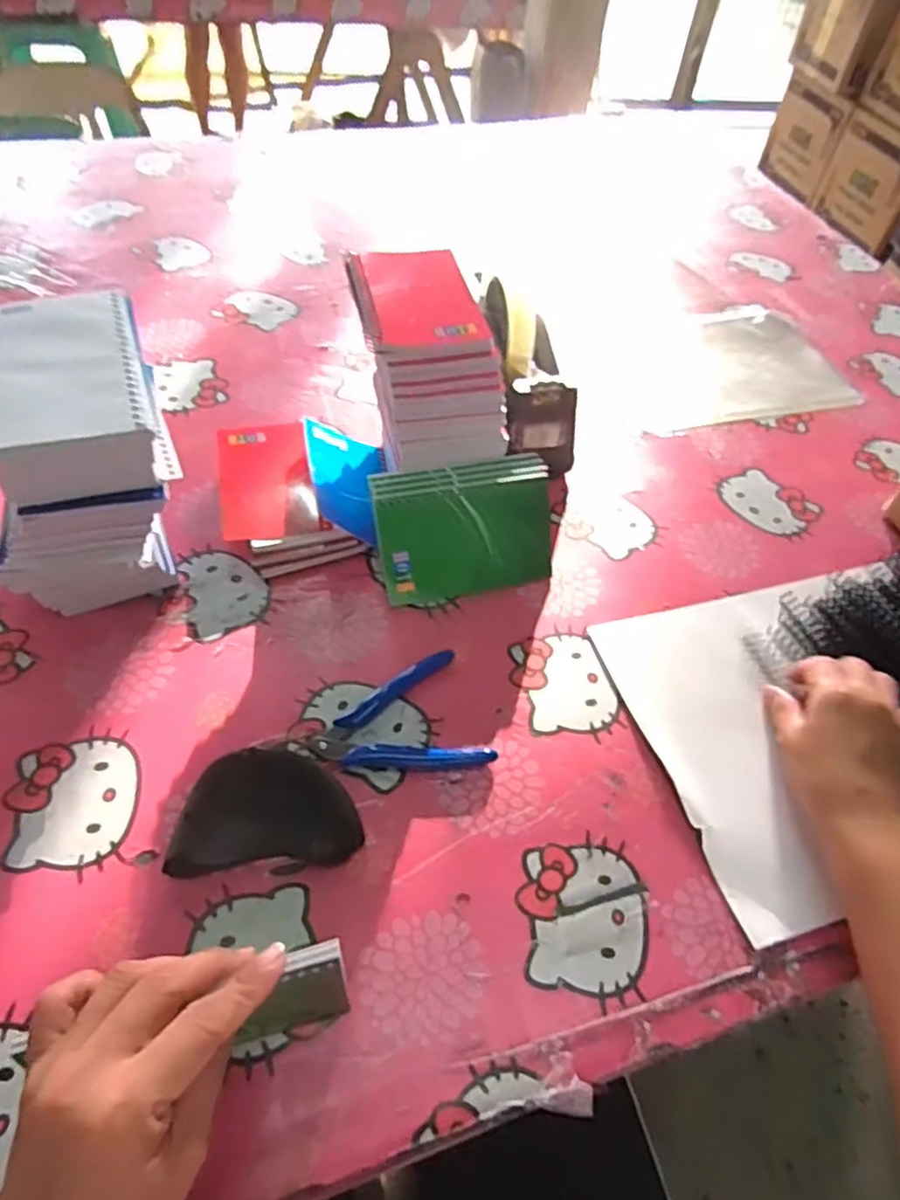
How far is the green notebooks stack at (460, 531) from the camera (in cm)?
52.0
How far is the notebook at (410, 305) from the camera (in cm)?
50.7
